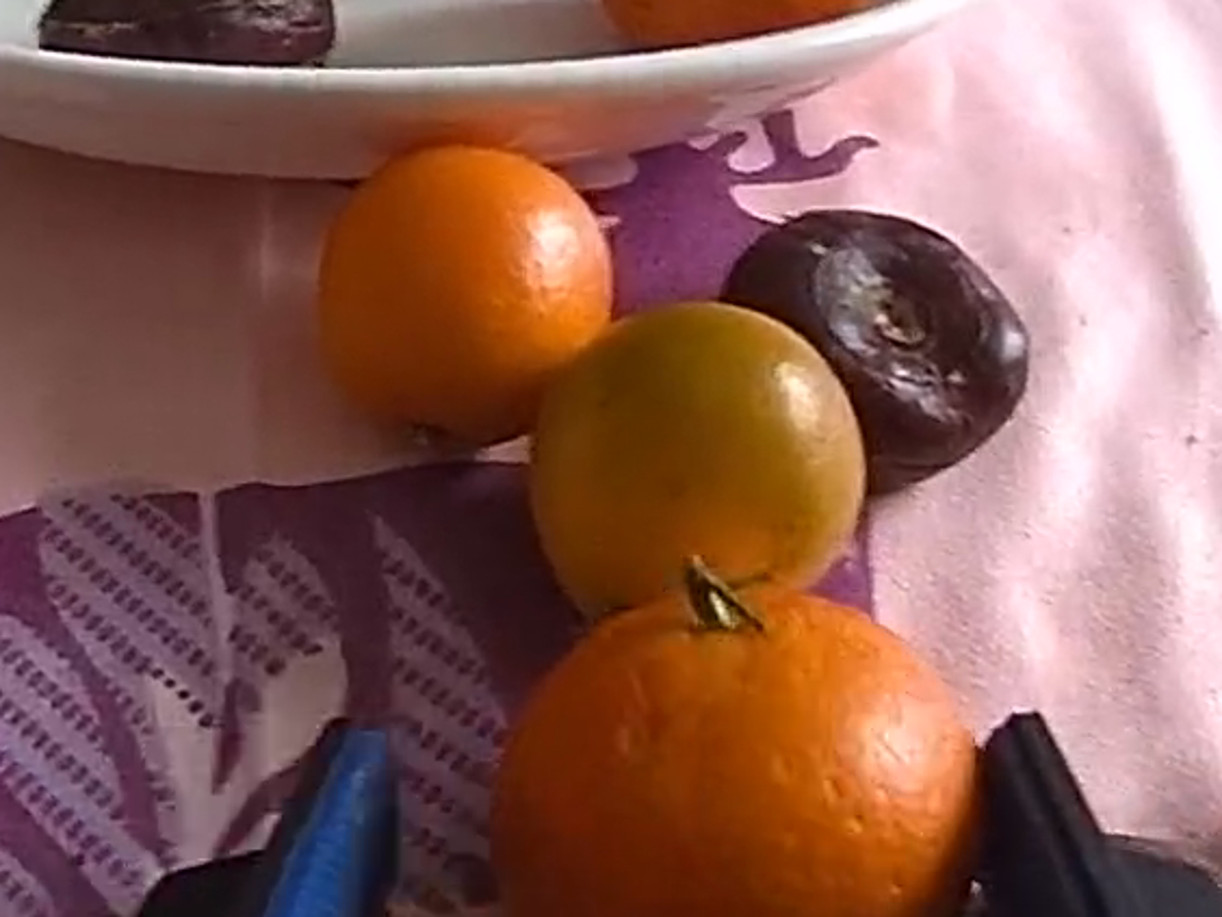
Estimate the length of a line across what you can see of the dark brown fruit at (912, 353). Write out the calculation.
Actual size ≈ 3.8 cm
Edge pixels: (800, 217), (983, 440)
Size in the image = √((983 - 800)² + (440 - 217)²) = 288 px
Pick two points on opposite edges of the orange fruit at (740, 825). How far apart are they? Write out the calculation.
Actual size ≈ 3.9 cm
Edge pixels: (497, 771), (962, 875)
Size in the image = √((962 - 497)² + (875 - 771)²) = 476 px
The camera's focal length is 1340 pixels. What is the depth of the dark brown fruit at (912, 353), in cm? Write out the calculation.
Depth = focal length · actual size / size in the image = 1340 · 3.8 / 288 = 17.7 cm
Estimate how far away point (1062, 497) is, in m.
0.180
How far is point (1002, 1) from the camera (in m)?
0.274
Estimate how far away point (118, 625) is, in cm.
14.4
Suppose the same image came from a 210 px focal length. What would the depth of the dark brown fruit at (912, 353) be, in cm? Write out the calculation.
Depth = focal length · actual size / size in the image = 210 · 3.8 / 288 = 2.8 cm
